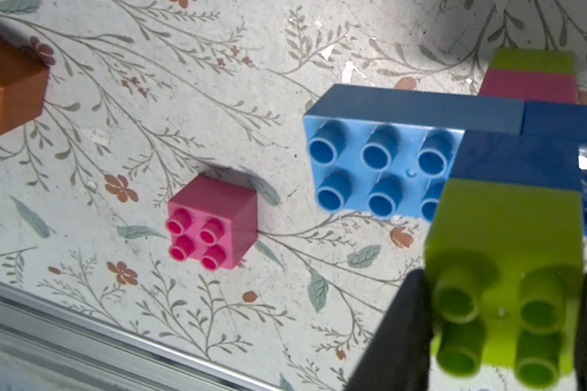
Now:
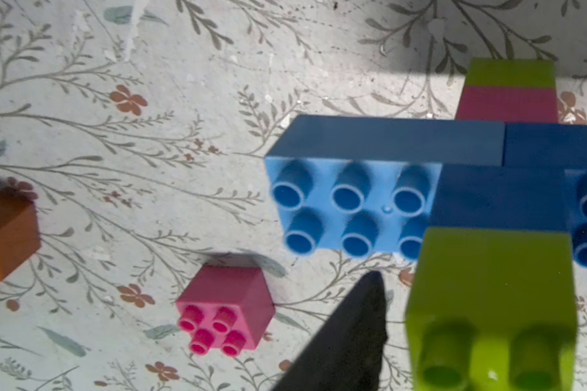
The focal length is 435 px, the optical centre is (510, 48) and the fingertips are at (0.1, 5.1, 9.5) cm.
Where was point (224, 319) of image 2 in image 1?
[213, 230]
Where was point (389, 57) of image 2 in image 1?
[447, 15]
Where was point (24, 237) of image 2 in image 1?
[28, 100]
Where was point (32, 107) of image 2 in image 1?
out of view
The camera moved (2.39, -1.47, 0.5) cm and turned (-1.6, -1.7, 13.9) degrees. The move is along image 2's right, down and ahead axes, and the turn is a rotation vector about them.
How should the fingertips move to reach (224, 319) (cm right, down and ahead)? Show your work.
In image 1: (213, 230)
Lens distortion: small
Without the rotation = (213, 230) rotated by (1.6, 1.7, -13.9) degrees = (284, 275)
Parallax in x = 284 - 224 = 60 px
Pixels from centre = 284 - 510 = -226 px
Depth = (focal length * move right - pixels from centre * move ahead) / parallax = (435 * 2.39 - (-226) * 0.5) / 60 = (1039.65 - (-113)) / 60 = 1152.65 / 60 = 19.2 cm
Right of the camera ≈ -12.6 cm
Down from the camera ≈ 11.2 cm
Offset = (right, down, depth) - fingertips = (-12.6, 11.2, 19.2) - (0.1, 5.1, 9.5) = (-12.7, 6.1, 9.7) cm
Would closing now pinch that exact spot? no
